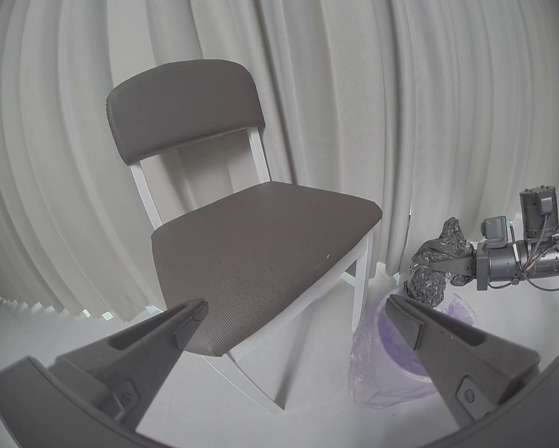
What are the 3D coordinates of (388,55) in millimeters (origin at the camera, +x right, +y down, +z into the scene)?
(275, -427, 342)

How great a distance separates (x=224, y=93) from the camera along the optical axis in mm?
421

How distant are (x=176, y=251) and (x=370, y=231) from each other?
35.6 cm

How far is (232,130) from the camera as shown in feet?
1.57

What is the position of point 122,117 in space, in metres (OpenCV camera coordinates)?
(-0.340, -0.215, 0.311)

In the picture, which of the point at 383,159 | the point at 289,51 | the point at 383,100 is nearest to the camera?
the point at 289,51

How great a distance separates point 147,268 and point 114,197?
25.9 cm

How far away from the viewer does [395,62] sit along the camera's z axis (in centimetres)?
34.6

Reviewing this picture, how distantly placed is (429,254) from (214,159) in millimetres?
594

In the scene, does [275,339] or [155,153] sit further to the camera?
[275,339]

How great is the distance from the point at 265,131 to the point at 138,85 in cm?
35.4

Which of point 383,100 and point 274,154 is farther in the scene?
point 274,154

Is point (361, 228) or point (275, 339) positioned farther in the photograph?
point (275, 339)

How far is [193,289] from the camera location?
230 mm

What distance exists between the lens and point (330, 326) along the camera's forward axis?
590 mm

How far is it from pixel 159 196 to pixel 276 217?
1.358ft

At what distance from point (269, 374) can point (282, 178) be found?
571 millimetres

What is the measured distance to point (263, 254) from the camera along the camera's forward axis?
0.27m

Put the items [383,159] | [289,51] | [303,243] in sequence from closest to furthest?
1. [303,243]
2. [289,51]
3. [383,159]

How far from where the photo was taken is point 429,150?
44.0 centimetres

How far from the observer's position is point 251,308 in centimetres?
19.8

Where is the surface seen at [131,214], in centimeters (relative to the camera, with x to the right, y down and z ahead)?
(-44.9, -2.0, 51.2)

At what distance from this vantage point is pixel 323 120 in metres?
0.45
